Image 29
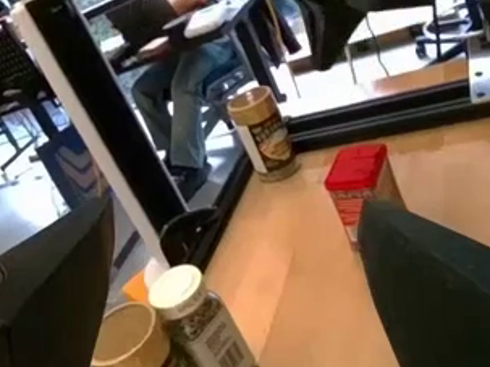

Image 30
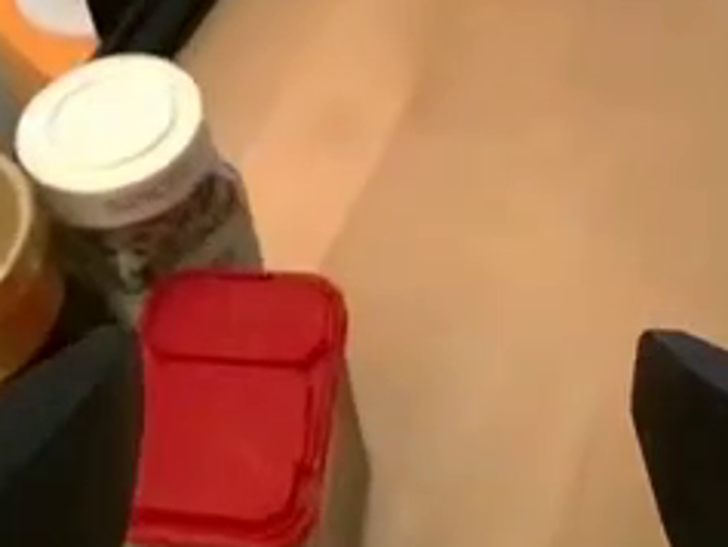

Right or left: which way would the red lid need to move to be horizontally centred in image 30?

right

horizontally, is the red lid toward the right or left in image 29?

right

